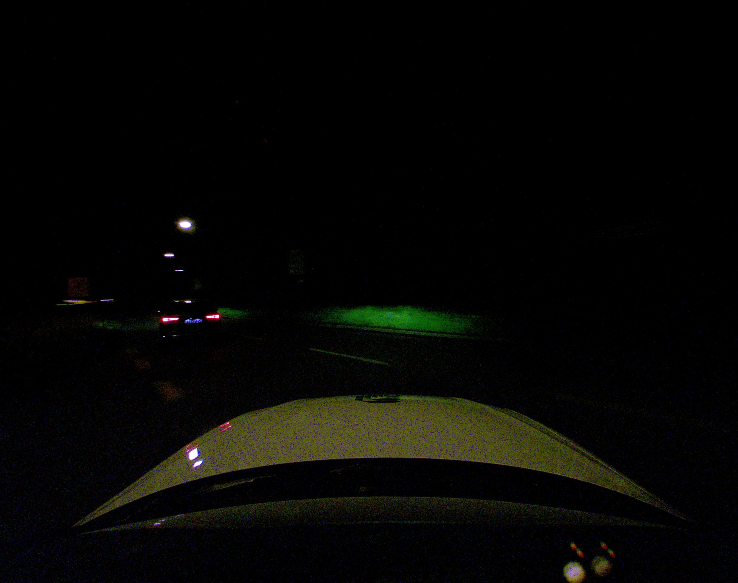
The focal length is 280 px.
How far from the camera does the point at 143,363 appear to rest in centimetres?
693

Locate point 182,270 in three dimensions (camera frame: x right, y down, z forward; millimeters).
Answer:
(-41680, -4171, 59922)

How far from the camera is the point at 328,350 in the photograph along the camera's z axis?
25.3 feet

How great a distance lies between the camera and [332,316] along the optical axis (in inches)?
546

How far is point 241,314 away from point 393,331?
16069 mm

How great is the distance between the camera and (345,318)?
12933 millimetres

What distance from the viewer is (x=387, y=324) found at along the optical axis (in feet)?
36.3

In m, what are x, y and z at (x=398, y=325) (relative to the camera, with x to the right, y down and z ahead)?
(0.93, 1.38, 10.73)

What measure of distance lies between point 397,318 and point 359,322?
2.28 meters

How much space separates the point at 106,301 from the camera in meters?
74.0

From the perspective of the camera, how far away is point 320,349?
777 cm

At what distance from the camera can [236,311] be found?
24.0 m

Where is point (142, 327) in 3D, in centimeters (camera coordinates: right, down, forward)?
(-1477, 234, 1760)

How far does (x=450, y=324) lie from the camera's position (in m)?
9.19
